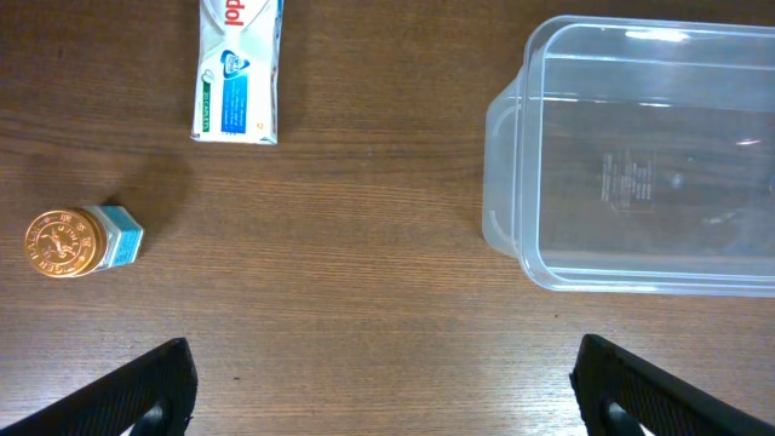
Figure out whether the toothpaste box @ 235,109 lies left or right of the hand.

left

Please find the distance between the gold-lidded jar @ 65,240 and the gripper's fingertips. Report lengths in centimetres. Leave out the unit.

21.4

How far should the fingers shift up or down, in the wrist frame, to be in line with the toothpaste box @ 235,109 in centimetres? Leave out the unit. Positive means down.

-2.7

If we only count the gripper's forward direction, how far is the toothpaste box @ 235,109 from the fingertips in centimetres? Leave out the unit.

17.4

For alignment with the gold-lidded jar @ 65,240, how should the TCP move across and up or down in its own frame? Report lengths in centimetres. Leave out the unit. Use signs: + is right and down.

(-17.7, 3.2)

